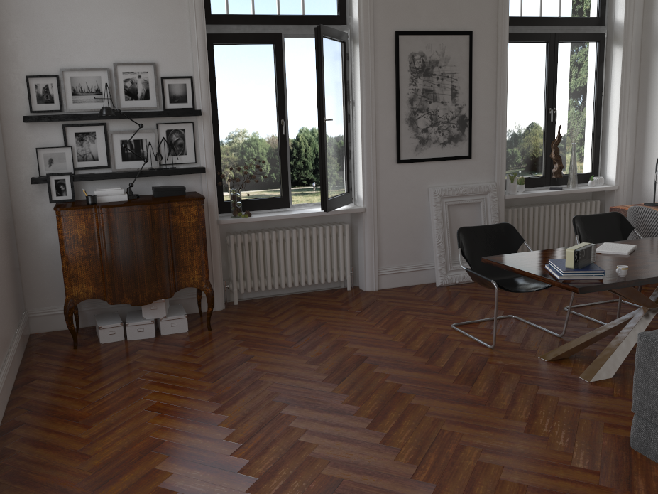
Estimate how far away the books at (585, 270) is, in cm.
407.8
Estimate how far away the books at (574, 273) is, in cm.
409.5
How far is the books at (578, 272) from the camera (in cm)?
408.1
